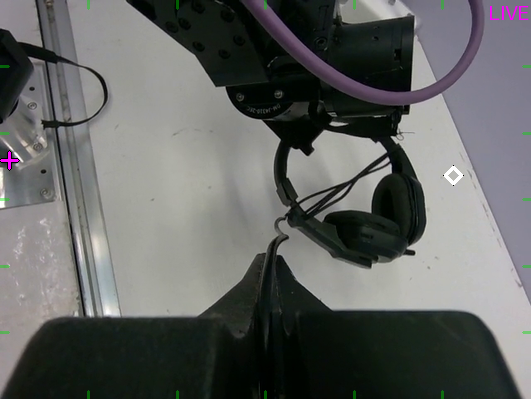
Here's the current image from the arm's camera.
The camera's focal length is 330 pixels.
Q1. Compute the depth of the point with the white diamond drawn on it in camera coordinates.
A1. ~65.3 centimetres

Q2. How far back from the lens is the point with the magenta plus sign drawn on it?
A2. ~39.4 centimetres

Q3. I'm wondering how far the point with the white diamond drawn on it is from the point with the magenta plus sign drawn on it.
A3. ~73.5 centimetres

